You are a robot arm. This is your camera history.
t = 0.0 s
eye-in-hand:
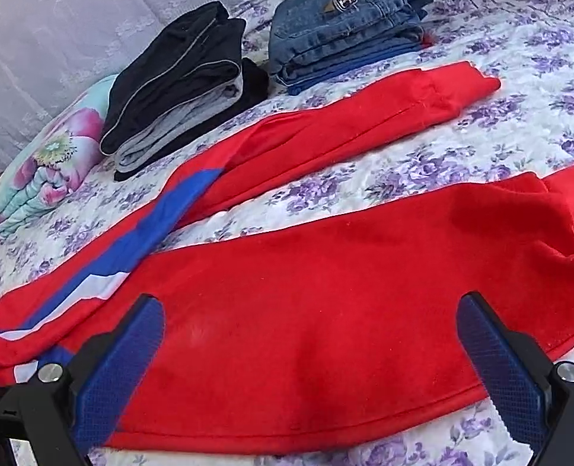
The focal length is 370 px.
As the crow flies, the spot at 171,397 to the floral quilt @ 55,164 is 22 in.
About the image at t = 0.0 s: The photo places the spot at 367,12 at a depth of 16 in.
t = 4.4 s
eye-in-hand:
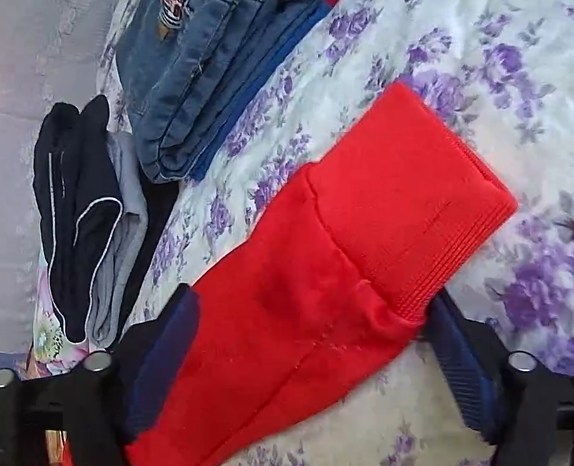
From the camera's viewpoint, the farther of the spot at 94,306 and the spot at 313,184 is the spot at 94,306.
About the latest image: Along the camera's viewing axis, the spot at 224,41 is 10 in out.
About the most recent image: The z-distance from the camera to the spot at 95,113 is 15 in.
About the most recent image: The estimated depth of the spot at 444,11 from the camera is 5 in.
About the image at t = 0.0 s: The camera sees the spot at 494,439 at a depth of 4 in.
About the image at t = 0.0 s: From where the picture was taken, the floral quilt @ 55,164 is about 22 in away.
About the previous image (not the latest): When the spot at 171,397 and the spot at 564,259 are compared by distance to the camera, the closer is the spot at 564,259.
